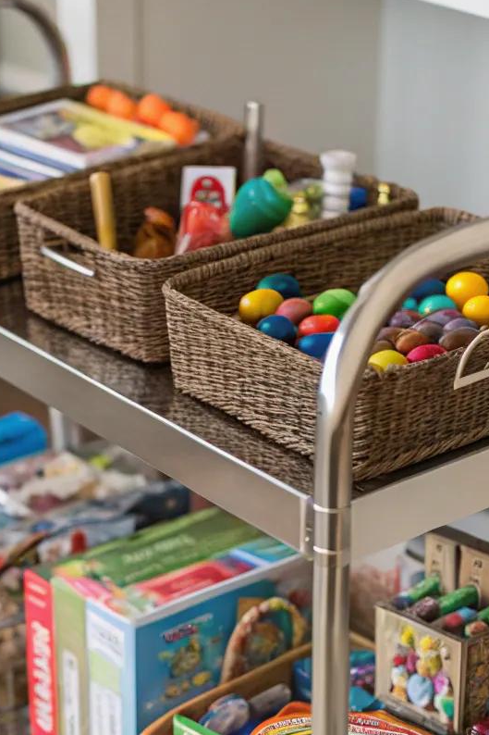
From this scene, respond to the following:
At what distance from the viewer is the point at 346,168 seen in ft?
5.10

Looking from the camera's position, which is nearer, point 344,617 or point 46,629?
point 344,617

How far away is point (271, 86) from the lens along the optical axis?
2.11m

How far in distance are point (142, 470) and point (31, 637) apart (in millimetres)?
361

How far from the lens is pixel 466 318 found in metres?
1.34

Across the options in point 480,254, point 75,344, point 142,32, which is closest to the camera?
point 480,254

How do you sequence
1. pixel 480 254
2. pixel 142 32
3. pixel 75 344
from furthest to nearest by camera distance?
pixel 142 32, pixel 75 344, pixel 480 254

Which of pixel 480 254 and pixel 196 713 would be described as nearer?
pixel 480 254

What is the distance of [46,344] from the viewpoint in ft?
4.78

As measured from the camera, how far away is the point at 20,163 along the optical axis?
171cm

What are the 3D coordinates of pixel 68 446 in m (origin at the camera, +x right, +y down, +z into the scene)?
(-0.22, 0.10, 2.08)

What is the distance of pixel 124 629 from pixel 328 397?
49cm

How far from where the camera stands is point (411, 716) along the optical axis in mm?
1513

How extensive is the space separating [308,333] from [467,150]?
0.86 meters

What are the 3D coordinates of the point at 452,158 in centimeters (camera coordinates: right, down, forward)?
(26, -26, 213)

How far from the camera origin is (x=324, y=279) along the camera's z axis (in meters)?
1.46

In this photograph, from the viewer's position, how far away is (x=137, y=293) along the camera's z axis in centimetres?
139

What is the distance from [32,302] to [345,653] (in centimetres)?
50

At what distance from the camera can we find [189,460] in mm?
1292

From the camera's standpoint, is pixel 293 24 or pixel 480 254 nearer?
pixel 480 254

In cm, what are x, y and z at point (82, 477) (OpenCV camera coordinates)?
(-18, 12, 188)

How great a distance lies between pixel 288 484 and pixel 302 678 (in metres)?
0.43

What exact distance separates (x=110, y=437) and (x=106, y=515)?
1.51ft
